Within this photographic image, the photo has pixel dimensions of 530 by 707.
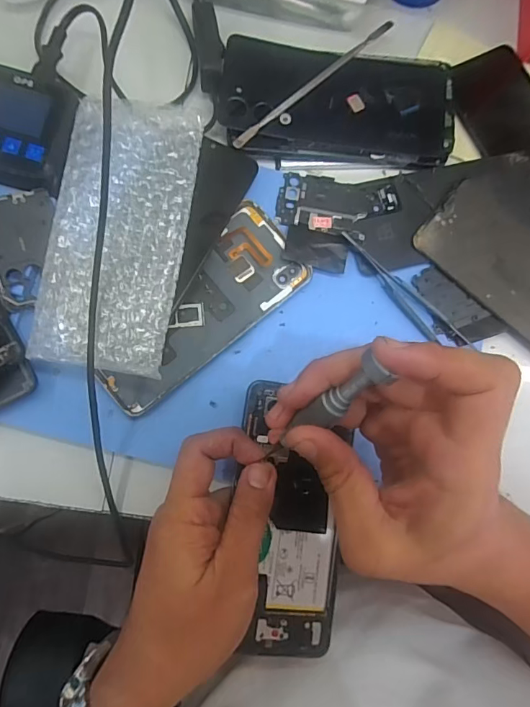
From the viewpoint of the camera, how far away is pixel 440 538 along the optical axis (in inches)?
7.57

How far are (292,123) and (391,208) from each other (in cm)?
9.6

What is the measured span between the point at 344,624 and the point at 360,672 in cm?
3.7

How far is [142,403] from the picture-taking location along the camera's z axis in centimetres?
29.7

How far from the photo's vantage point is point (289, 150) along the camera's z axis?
1.115 feet

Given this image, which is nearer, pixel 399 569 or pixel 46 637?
pixel 399 569

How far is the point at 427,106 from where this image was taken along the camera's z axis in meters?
0.340

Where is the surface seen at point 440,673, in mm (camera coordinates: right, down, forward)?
(111, 204, 290)

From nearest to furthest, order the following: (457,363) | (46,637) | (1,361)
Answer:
(457,363) < (1,361) < (46,637)

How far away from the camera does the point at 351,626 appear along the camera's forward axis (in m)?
0.324

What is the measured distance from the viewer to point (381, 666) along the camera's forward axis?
29.4cm

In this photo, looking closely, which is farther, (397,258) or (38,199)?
(397,258)

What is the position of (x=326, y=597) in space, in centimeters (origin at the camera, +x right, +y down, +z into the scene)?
(3.8, 15.0, 28.1)

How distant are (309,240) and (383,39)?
17.9 centimetres

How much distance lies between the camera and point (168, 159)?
0.292 metres

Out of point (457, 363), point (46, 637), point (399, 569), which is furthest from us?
point (46, 637)

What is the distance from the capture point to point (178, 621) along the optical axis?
0.229 m

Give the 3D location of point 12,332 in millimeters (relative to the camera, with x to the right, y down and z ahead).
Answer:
(-155, -13, 280)

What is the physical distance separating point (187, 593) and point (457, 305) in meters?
0.257

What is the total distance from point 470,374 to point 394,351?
0.029m

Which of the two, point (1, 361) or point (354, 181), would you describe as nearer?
point (1, 361)

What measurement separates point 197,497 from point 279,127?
0.858 feet

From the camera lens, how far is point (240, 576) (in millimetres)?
239
